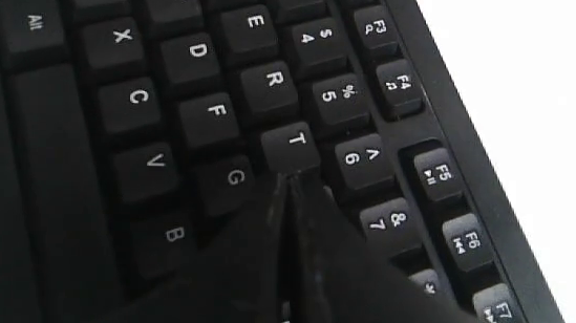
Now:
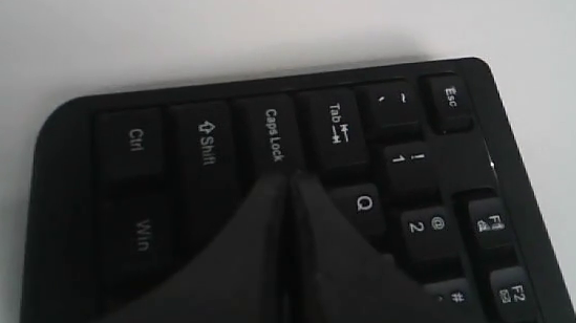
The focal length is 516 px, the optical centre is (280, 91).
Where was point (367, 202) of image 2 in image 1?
out of view
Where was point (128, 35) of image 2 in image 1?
out of view
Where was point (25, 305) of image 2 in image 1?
out of view
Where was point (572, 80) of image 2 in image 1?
out of view
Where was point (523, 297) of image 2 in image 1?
out of view
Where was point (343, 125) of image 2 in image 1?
out of view
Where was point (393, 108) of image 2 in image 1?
out of view
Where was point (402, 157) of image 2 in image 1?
out of view
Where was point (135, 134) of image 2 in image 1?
out of view
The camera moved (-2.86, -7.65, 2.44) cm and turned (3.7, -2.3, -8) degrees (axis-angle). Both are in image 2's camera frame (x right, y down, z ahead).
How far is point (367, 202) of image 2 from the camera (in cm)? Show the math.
Same point in image 1: out of view, so can't triangulate
Estimated depth ≈ 14.3 cm
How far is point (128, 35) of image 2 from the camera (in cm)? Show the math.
Same point in image 1: out of view, so can't triangulate
Estimated depth ≈ 16.8 cm
